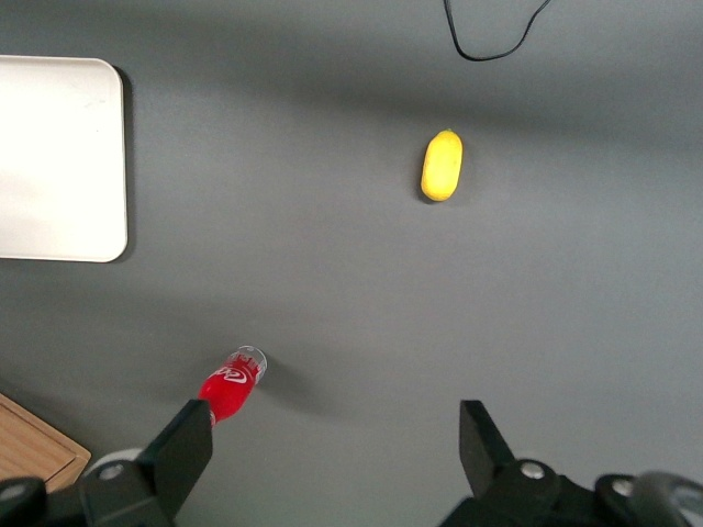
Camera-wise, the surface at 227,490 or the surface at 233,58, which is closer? The surface at 233,58, it seems.
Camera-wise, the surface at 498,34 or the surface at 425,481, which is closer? The surface at 498,34, it seems.
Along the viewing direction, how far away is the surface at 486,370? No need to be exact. I'd say 24 inches.
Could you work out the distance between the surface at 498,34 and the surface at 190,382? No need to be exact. That's roughly 24 inches.
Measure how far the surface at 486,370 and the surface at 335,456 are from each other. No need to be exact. 10 inches or so.
